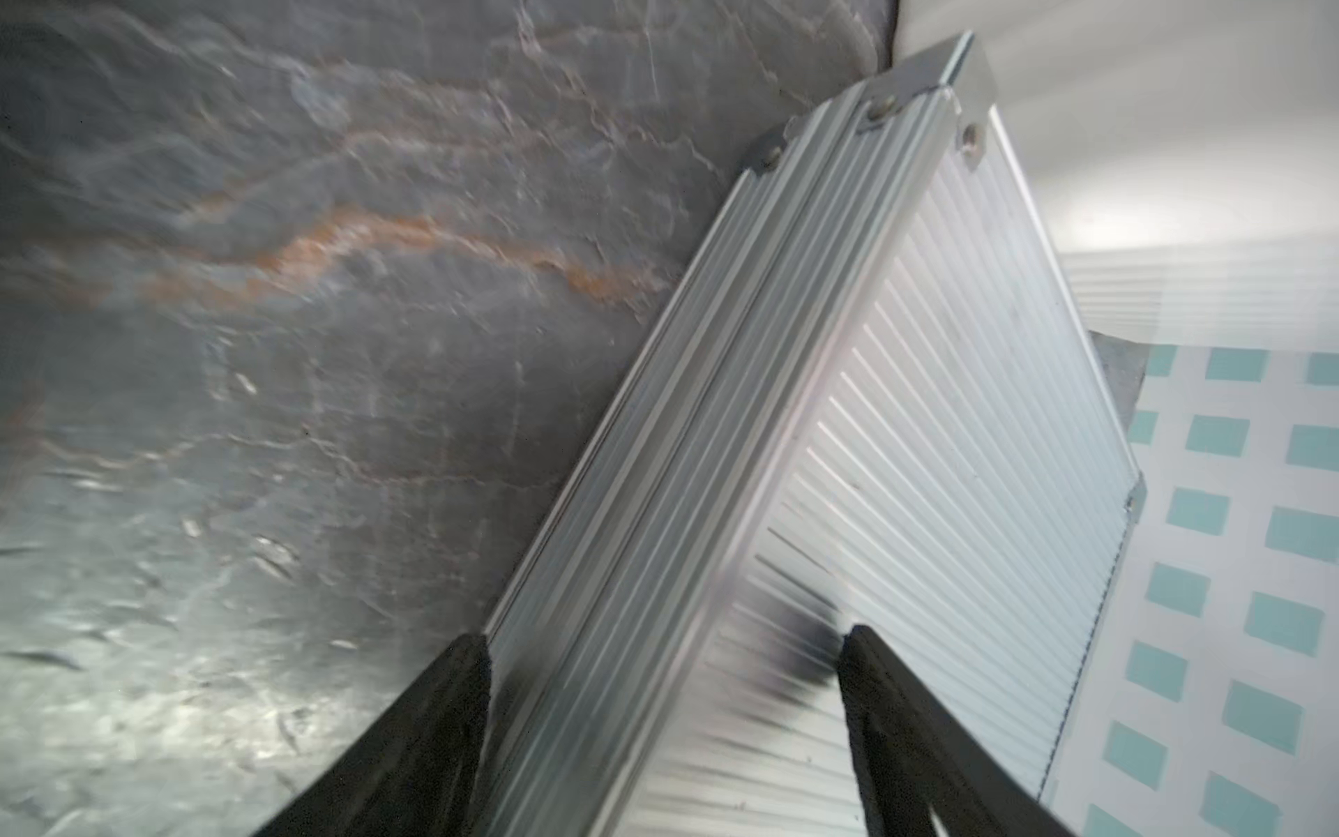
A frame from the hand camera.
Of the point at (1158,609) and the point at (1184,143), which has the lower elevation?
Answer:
The point at (1158,609)
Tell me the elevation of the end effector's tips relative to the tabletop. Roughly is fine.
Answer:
4 cm
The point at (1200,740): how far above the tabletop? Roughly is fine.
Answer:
6 cm
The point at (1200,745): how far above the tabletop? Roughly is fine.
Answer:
6 cm
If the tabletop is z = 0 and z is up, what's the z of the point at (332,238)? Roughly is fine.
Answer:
0 cm
